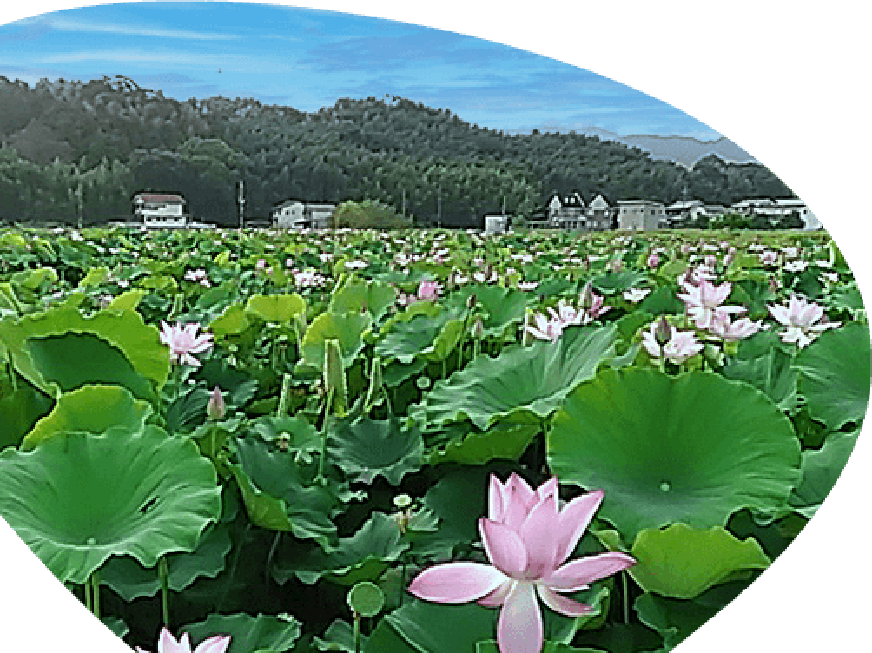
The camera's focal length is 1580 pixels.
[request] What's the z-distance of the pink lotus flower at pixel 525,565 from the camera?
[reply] 1.61 m
